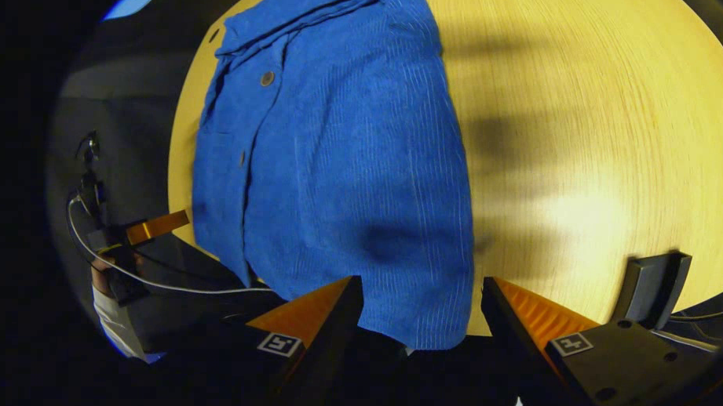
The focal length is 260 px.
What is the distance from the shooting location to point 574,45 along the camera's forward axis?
97 millimetres

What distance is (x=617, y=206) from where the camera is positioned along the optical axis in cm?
9.9

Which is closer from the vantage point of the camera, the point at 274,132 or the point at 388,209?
the point at 388,209

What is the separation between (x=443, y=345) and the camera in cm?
15.6

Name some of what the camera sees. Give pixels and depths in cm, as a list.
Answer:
- shirt [345,132]: 20.6 cm

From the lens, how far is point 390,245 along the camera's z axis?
0.609ft

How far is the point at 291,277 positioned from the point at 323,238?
0.238ft

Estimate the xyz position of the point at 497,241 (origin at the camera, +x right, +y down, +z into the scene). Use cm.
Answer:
(9.0, 3.1, 15.1)

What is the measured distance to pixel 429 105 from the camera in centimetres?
16.1

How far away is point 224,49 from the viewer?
30.9 cm

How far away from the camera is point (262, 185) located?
270 millimetres

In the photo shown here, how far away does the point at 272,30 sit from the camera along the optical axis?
0.834ft

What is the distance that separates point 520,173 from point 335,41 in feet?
0.760

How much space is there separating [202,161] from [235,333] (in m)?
0.410

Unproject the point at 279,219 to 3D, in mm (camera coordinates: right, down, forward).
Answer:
(-89, 20, 261)

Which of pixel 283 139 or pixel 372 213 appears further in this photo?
pixel 283 139

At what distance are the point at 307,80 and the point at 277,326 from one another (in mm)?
248

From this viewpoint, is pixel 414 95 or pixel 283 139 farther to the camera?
pixel 283 139
